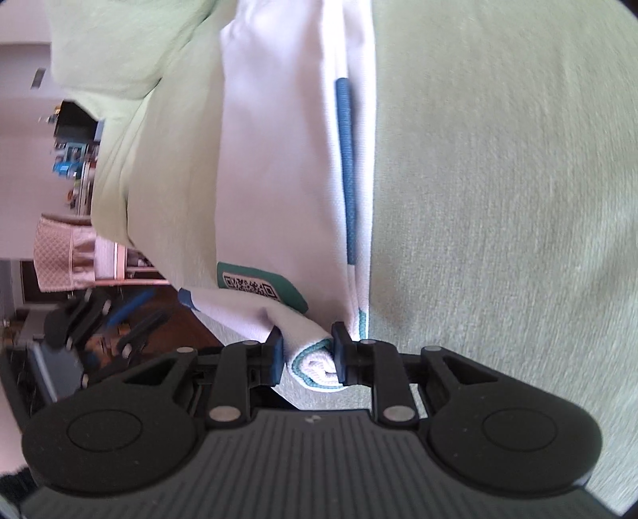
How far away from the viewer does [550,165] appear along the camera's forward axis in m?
0.085

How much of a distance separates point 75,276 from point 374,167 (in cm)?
188.6

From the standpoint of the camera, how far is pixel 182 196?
1.443 feet

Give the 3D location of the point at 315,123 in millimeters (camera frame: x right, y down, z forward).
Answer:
(2, -82, 167)

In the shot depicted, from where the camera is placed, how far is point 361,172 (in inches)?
6.05

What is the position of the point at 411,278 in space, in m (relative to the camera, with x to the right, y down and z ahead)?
(0.046, 0.008, 0.133)

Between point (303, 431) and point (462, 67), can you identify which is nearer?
point (303, 431)

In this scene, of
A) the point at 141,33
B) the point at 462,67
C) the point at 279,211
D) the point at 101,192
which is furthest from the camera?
the point at 101,192

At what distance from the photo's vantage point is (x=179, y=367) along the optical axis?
0.247 feet

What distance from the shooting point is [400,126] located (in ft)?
0.453

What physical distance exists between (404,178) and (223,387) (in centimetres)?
12.0

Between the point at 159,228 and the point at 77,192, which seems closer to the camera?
the point at 159,228

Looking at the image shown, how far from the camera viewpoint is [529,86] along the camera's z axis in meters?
0.085

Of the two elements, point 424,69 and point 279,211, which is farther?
point 279,211

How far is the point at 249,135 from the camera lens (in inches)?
8.34

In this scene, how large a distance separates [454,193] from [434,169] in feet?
0.052

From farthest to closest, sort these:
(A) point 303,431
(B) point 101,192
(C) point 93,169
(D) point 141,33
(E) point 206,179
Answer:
(C) point 93,169
(B) point 101,192
(D) point 141,33
(E) point 206,179
(A) point 303,431

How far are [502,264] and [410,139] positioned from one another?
0.243 feet

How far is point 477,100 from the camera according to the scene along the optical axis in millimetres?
105

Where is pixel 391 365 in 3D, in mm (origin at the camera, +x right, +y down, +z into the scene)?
(23, 30, 80)

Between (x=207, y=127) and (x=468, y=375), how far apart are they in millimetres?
409

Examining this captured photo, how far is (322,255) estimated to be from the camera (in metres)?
0.164

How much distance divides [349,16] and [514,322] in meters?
0.205
